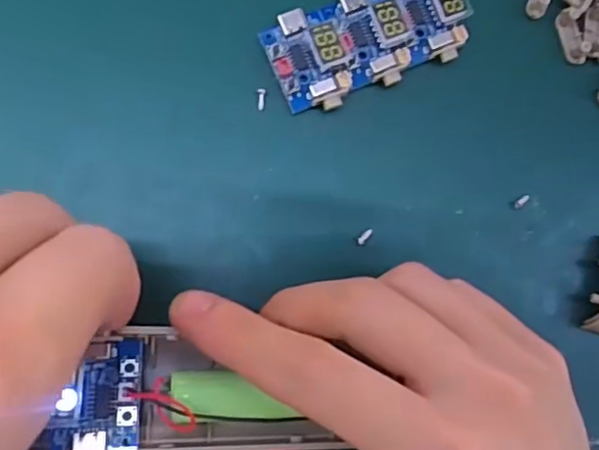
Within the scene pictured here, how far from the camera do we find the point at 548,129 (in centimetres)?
21.5

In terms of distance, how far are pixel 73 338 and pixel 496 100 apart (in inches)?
6.41

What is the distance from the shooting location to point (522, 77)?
21.4 centimetres

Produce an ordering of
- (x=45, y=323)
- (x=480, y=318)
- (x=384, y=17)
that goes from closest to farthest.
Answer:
(x=45, y=323)
(x=480, y=318)
(x=384, y=17)

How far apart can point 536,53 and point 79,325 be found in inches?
7.06

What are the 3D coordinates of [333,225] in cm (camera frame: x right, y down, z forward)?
(1.2, 0.0, 20.7)

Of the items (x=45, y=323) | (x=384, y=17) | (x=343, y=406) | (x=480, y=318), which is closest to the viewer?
(x=45, y=323)

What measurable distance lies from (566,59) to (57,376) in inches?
7.62

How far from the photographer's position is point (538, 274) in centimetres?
20.8

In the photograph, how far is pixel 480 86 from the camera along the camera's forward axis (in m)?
0.214

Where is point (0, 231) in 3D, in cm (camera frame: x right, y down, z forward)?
(-5.4, 0.1, 11.9)

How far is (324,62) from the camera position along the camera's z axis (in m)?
0.197

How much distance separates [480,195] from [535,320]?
0.048 m

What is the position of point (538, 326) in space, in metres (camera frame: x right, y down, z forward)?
(0.085, 0.036, 0.210)

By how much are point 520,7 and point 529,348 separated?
122 millimetres

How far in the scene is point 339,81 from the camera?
20.3cm

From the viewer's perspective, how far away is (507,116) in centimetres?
21.4

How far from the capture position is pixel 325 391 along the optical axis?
0.149 metres

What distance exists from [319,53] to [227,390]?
0.350 feet

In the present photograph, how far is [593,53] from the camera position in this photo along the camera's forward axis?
210 millimetres

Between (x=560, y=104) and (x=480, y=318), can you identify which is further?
(x=560, y=104)

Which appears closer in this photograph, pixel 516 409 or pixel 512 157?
pixel 516 409

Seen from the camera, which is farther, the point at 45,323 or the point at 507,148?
the point at 507,148
